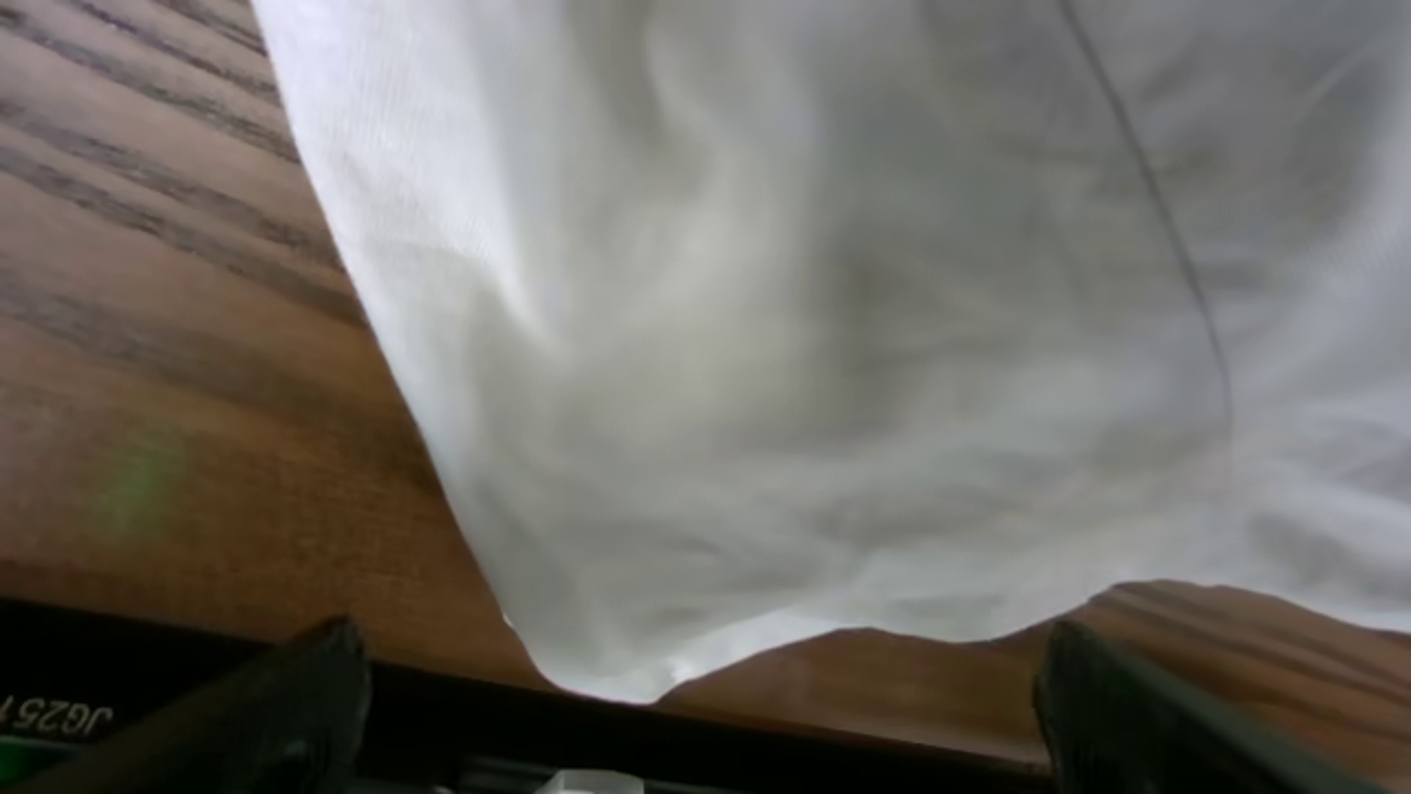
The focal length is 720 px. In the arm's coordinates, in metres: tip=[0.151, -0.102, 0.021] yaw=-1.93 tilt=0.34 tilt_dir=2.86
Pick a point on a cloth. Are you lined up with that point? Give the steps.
Cloth: at (885, 296)
Spot straight below the gripper: (697, 440)
Error right in the image: about 0.026 m
Error up in the image: about 0.030 m
Image right, in the arm's axes = (cos(yaw), sin(yaw)) = (cos(-1.93), sin(-1.93)) = (-0.352, -0.936)
Image up, in the arm's axes = (-sin(yaw), cos(yaw)) = (0.936, -0.352)
Move = error right * image right + error up * image up = 0.026 * (-0.352, -0.936) + 0.030 * (0.936, -0.352) = (0.019, -0.035) m
Target = tip + move = (0.151, -0.102) + (0.019, -0.035) = (0.170, -0.137) m
Distance to move = sqrt(0.019^2 + (-0.035)^2) = 0.040 m
Lined up (within 0.02 m)? 0.040 >= 0.02, so no
